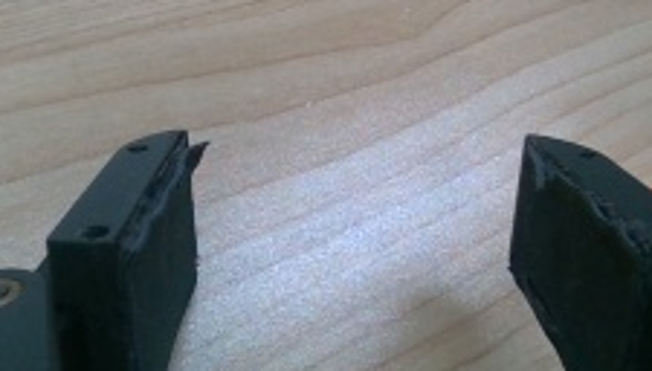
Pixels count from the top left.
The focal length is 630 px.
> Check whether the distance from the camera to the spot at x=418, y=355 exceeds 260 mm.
no
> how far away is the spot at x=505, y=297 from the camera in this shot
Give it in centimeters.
Around 11.7 cm.
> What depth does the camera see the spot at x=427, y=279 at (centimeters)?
I'd estimate 11.5 cm.
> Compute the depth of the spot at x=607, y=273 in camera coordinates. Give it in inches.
It's roughly 3.0 in from the lens.
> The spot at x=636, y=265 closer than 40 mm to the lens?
no
